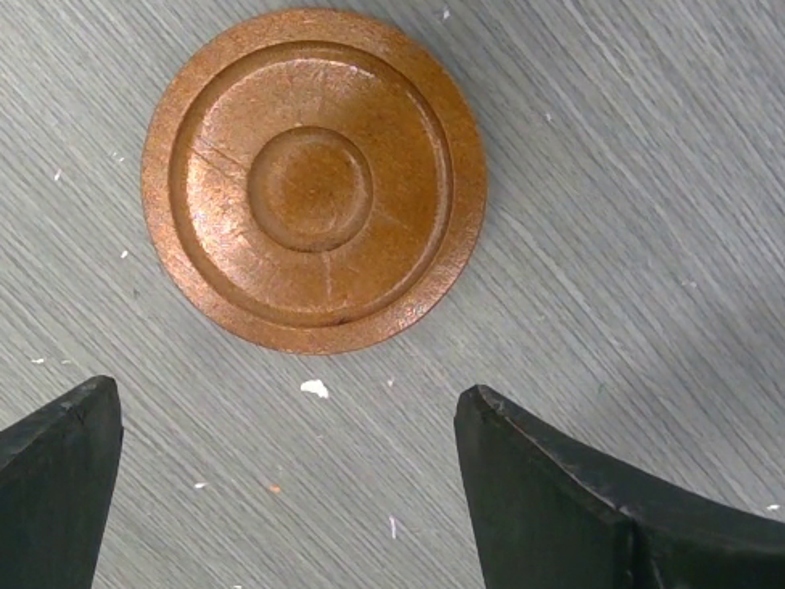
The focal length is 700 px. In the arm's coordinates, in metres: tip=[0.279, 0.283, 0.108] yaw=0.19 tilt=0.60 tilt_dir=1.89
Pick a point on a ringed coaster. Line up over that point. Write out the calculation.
Ringed coaster: pixel (316, 187)
Spot straight below the gripper: (314, 295)
Gap right in the picture ≈ 0.000 m
Gap up in the picture ≈ 0.036 m
Picture right, in the arm's axes = (cos(yaw), sin(yaw)) = (cos(0.19), sin(0.19)) = (0.982, 0.189)
Picture up, in the arm's axes = (-sin(yaw), cos(yaw)) = (-0.189, 0.982)
Move = gap right × picture right + gap up × picture up = 0.000 × (0.982, 0.189) + 0.036 × (-0.189, 0.982) = (-0.007, 0.035) m
New position = tip + move = (0.279, 0.283) + (-0.007, 0.035) = (0.272, 0.318) m
Distance to move = √((-0.007)² + 0.035²) = 0.036 m
Lined up before moving (within 0.02 m)? 0.036 ≥ 0.02, so no
